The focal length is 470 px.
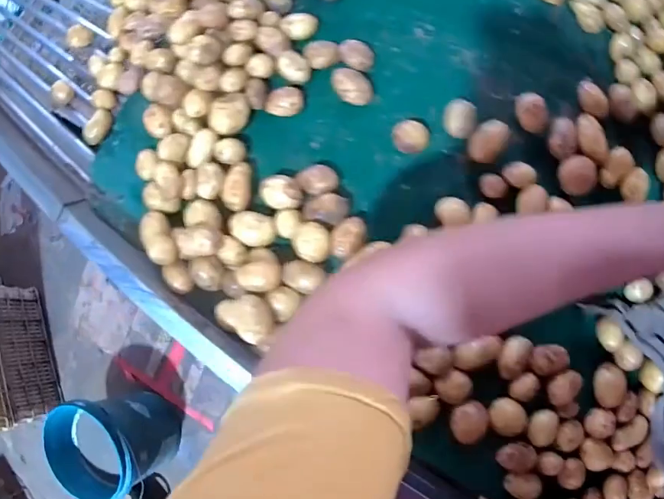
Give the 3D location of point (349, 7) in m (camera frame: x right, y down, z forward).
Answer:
(0.023, -0.312, 0.550)

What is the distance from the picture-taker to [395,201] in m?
0.530

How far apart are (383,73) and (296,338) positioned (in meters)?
0.385

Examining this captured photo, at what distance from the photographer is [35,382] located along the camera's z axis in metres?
1.432

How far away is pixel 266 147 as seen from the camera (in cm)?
55.5

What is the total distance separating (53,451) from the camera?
1.111 m

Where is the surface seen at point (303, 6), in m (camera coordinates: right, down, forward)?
(-0.037, -0.318, 0.557)

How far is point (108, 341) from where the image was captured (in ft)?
4.664

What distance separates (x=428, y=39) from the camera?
1.759ft

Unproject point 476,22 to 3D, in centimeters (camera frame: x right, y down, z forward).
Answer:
(18.5, -28.8, 52.9)

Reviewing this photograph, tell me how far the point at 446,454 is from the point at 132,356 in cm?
120.7

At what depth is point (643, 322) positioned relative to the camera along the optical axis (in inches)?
17.29

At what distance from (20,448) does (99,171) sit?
1.723 meters

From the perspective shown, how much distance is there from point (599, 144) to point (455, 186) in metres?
0.182

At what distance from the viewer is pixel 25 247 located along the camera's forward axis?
168.4 centimetres

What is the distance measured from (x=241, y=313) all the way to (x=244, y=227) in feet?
0.328

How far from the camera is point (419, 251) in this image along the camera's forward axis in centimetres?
27.9

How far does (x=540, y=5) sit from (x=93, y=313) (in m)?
1.574
